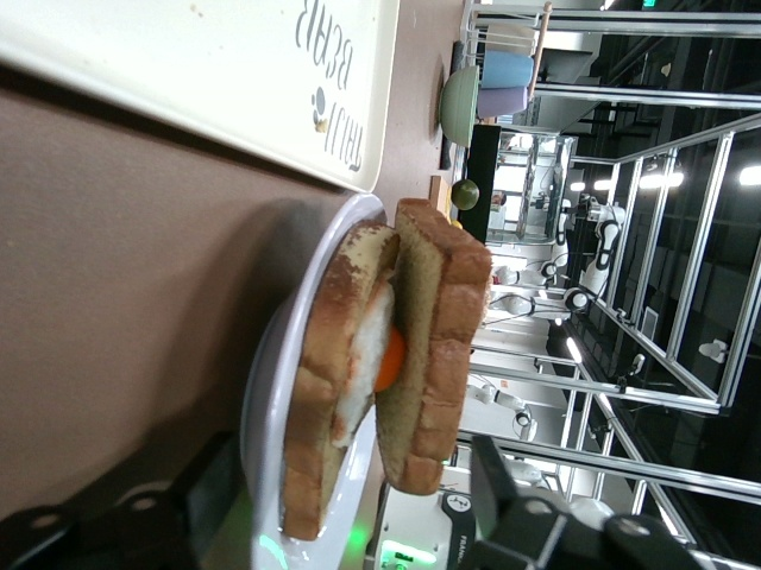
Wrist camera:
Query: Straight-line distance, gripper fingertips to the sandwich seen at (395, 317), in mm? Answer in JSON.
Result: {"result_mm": 87}
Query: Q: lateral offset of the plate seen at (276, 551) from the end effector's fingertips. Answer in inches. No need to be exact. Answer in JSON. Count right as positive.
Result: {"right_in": -1}
